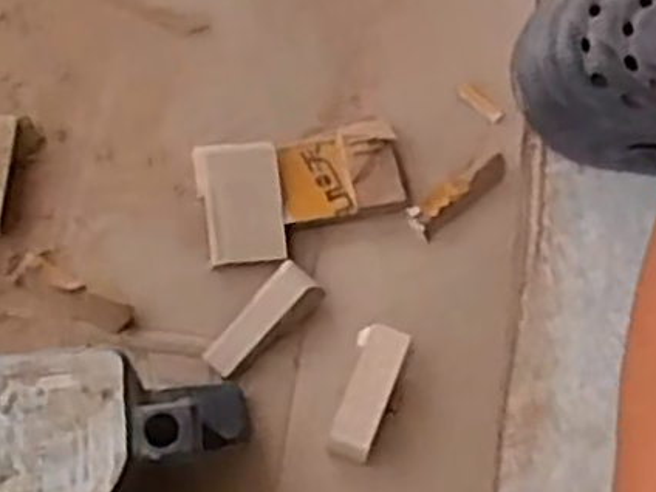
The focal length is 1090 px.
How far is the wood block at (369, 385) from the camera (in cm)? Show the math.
Edges: (389, 326), (344, 458)
Physical size ≈ 7.1 cm
Size in pixels = √((389 − 344)² + (458 − 326)²) = 139 px
Depth = focal length × physical size ÷ size in pixels = 1090 × 7.1 ÷ 139 = 55.7 cm
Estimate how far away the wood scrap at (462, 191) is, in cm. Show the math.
Edges: (413, 228), (503, 154)
Physical size ≈ 6.5 cm
Size in pixels = √((503 − 413)² + (228 − 154)²) = 117 px
Depth = focal length × physical size ÷ size in pixels = 1090 × 6.5 ÷ 117 = 60.6 cm
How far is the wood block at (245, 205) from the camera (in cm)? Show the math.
Edges: (231, 144), (247, 264)
Physical size ≈ 6.6 cm
Size in pixels = √((247 − 231)² + (264 − 144)²) = 121 px
Depth = focal length × physical size ÷ size in pixels = 1090 × 6.6 ÷ 121 = 59.5 cm
